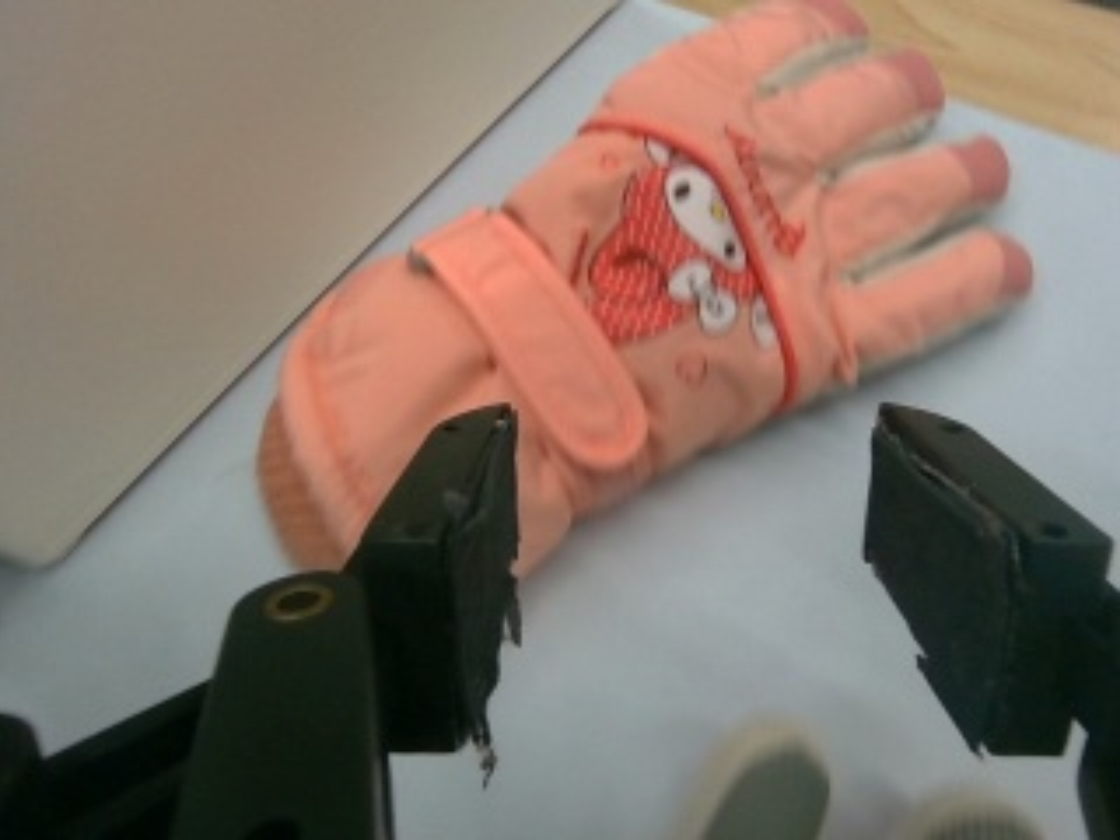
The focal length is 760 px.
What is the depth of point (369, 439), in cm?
16.2
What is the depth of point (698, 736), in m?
0.168
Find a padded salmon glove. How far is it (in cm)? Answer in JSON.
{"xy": [726, 257], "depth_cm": 17.7}
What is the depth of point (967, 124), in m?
0.246
